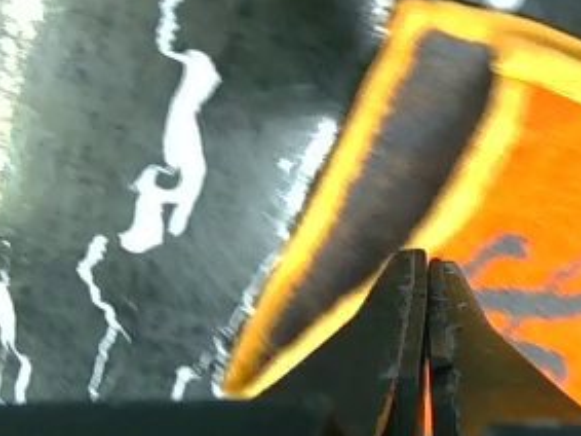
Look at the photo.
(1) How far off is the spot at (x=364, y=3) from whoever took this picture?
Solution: ~17.4 cm
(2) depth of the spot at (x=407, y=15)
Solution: ~17.6 cm
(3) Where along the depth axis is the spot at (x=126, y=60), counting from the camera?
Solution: ~18.0 cm
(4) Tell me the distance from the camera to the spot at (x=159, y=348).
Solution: ~21.7 cm
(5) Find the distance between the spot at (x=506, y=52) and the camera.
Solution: ~17.3 cm
